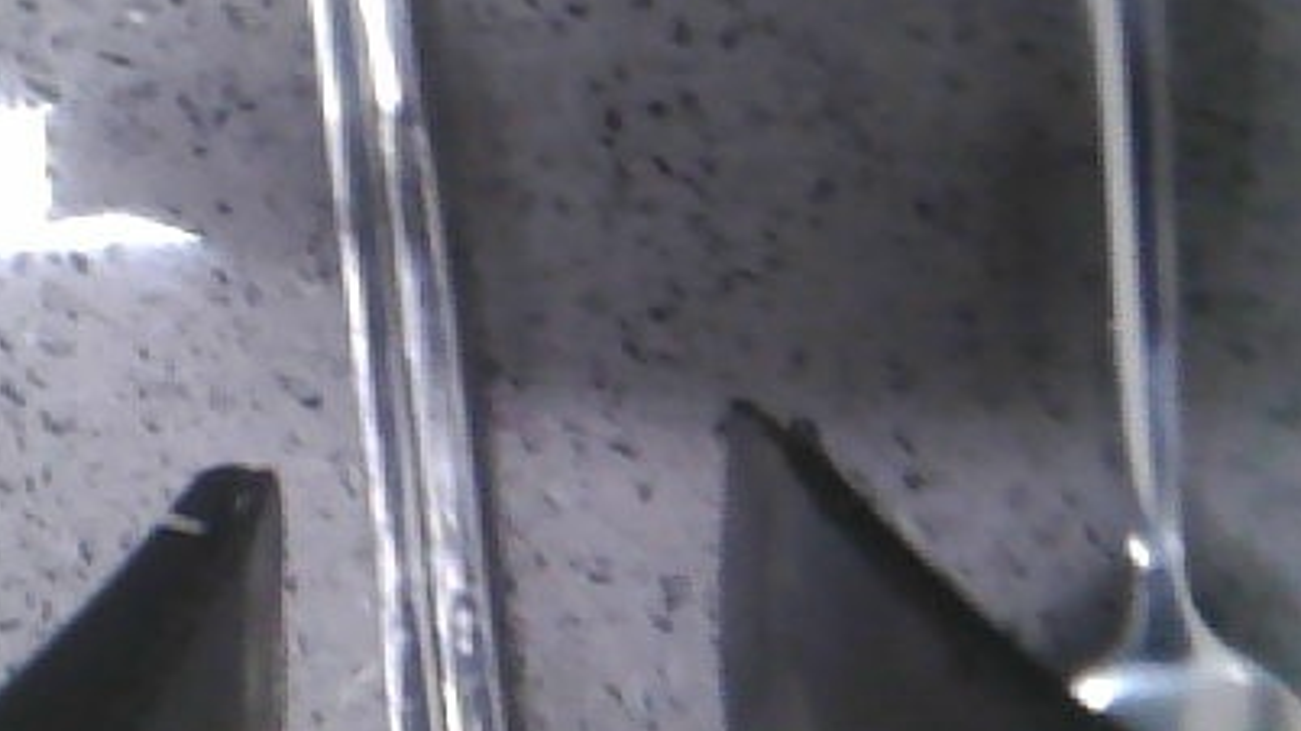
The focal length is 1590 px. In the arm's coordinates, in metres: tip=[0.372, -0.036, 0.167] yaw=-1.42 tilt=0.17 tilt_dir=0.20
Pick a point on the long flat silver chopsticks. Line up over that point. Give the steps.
Long flat silver chopsticks: pixel (377, 211)
Going straight down, the gripper lands at: (521, 356)
Error right in the image ~ -0.015 m
Error up in the image ~ 0.016 m
Image right, in the arm's axes = (cos(yaw), sin(yaw)) = (cos(-1.42), sin(-1.42)) = (0.150, -0.989)
Image up, in the arm's axes = (-sin(yaw), cos(yaw)) = (0.989, 0.150)
Move = error right * image right + error up * image up = -0.015 * (0.150, -0.989) + 0.016 * (0.989, 0.150) = (0.014, 0.017) m
Goal = tip + move = (0.372, -0.036) + (0.014, 0.017) = (0.386, -0.019) m
Distance to move = sqrt(0.014**2 + 0.017**2) = 0.022 m
Lined up before moving (within 0.02 m)? 0.022 >= 0.02, so no
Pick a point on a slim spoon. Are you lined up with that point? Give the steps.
Slim spoon: pixel (1137, 143)
Going straight down, the gripper lands at: (521, 356)
Error right in the image ~ 0.062 m
Error up in the image ~ 0.021 m
Image right, in the arm's axes = (cos(yaw), sin(yaw)) = (cos(-1.42), sin(-1.42)) = (0.150, -0.989)
Image up, in the arm's axes = (-sin(yaw), cos(yaw)) = (0.989, 0.150)
Move = error right * image right + error up * image up = 0.062 * (0.150, -0.989) + 0.021 * (0.989, 0.150) = (0.030, -0.058) m
Goal = tip + move = (0.372, -0.036) + (0.030, -0.058) = (0.402, -0.094) m
Distance to move = sqrt(0.030**2 + (-0.058)**2) = 0.065 m
Lined up (within 0.02 m)? 0.065 >= 0.02, so no
